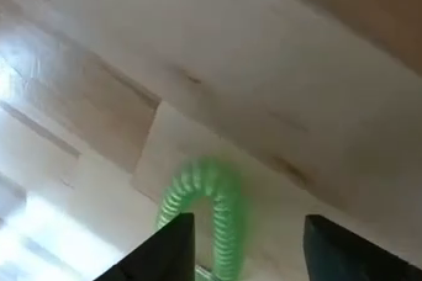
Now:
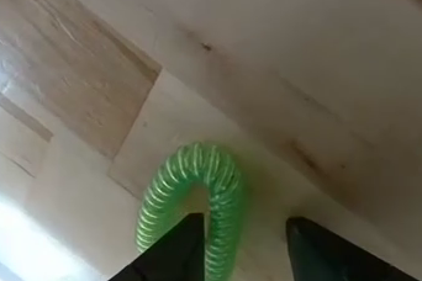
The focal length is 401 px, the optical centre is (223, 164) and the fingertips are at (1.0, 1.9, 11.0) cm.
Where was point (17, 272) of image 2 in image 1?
[68, 263]
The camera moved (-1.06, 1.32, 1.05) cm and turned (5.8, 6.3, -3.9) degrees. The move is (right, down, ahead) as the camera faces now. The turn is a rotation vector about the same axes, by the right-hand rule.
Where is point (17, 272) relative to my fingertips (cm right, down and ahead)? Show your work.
In image 1: (68, 263)
Lens distortion: small
Corrected for the turn = (68, 263) rotated by (-5.8, -6.3, 3.9) degrees = (1, 300)
Shift in y = 300 − 272 = 28 px
Pixels from centre = 300 − 164 = 136 px
Depth = (focal length × move down − pixels from centre × move ahead) ÷ shift = (401 × 1.32 − 136 × 1.05) ÷ 28 = (529.32 − 142.8) ÷ 28 = 386.52 ÷ 28 = 13.8 cm
Right of the camera = (x − centre x) × depth ÷ focal length = (17 − 223) × 13.8 ÷ 401 = -7.1 cm
Down from the camera = (y − centre y) × depth ÷ focal length = (272 − 164) × 13.8 ÷ 401 = 3.7 cm
From the fingertips = (right, down, depth) − fingertips = (-7.1, 3.7, 13.8) − (1.0, 1.9, 11.0) = (-8.1, 1.8, 2.8) cm
Between the fingers? no
